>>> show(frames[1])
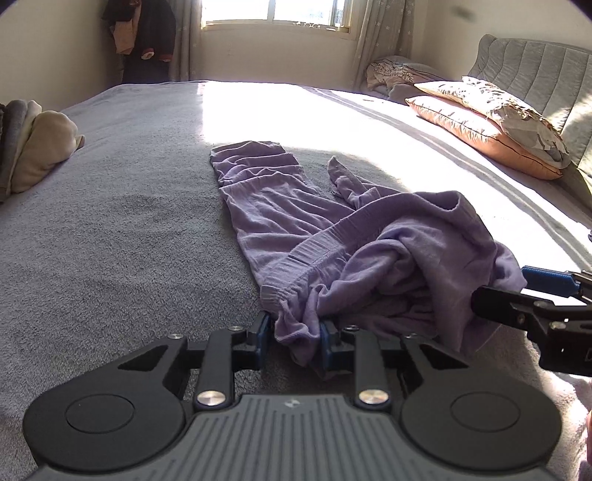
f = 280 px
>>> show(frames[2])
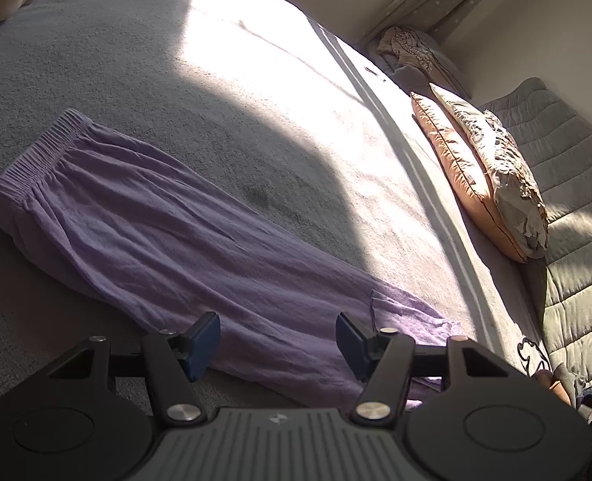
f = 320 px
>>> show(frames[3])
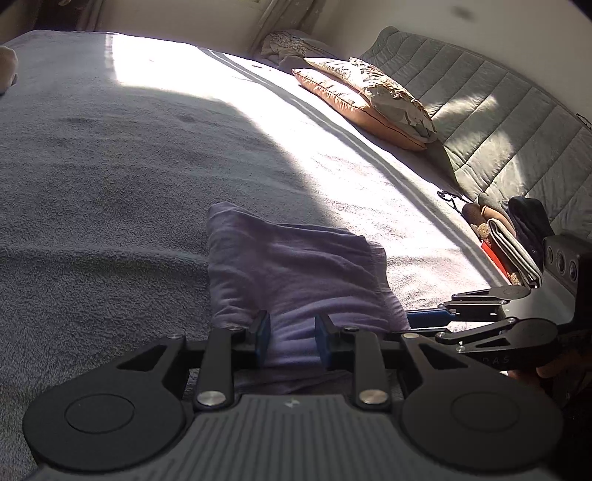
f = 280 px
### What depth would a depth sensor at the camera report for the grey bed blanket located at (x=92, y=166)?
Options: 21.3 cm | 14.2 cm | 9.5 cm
21.3 cm

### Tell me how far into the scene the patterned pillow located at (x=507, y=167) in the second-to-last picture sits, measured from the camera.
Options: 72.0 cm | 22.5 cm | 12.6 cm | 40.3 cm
72.0 cm

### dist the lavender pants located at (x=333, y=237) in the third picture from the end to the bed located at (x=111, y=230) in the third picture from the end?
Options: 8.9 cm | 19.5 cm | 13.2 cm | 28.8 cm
19.5 cm

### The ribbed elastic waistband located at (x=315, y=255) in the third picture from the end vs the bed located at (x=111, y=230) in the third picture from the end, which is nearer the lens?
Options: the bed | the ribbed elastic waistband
the ribbed elastic waistband

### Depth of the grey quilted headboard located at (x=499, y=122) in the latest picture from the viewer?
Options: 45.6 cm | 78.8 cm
78.8 cm

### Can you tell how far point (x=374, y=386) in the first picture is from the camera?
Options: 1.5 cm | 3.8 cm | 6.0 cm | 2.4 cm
6.0 cm

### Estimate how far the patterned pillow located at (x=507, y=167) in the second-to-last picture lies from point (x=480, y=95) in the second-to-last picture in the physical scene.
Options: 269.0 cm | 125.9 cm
125.9 cm

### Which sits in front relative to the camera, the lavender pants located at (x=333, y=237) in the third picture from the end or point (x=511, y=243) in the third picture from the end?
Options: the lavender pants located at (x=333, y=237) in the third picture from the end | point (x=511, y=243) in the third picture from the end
the lavender pants located at (x=333, y=237) in the third picture from the end

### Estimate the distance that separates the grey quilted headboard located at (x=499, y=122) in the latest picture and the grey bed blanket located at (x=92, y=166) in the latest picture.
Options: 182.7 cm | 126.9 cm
126.9 cm

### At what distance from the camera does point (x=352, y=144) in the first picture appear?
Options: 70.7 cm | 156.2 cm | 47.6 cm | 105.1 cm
47.6 cm

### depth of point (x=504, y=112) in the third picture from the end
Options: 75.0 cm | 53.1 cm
53.1 cm

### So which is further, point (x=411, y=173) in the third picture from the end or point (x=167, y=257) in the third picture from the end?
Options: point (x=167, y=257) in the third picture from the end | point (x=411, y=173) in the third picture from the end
point (x=411, y=173) in the third picture from the end

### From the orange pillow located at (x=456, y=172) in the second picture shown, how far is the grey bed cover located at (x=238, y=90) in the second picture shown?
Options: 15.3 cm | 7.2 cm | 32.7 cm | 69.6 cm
69.6 cm

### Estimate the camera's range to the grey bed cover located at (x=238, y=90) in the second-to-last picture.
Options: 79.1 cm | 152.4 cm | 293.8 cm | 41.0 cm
41.0 cm

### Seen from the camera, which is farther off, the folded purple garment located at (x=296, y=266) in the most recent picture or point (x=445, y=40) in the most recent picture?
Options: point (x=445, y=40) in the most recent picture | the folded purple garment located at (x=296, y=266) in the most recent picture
point (x=445, y=40) in the most recent picture

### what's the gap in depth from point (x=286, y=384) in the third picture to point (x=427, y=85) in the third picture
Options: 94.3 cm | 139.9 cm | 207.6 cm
94.3 cm

